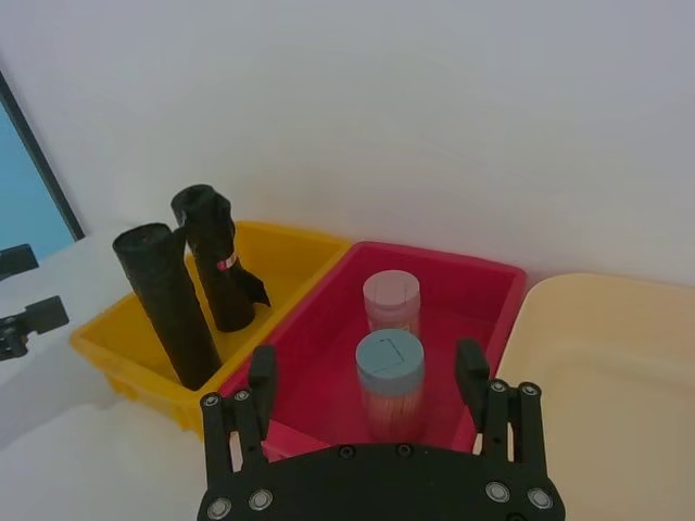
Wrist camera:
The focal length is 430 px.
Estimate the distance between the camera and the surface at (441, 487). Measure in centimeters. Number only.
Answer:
10.0
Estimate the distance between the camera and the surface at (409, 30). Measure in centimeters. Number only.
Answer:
34.5
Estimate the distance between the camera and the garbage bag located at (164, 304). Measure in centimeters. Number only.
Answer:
35.0
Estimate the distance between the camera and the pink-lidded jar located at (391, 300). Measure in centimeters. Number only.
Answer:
36.2
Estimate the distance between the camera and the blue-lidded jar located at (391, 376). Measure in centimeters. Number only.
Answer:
29.3
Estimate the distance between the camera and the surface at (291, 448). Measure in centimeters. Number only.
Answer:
27.5
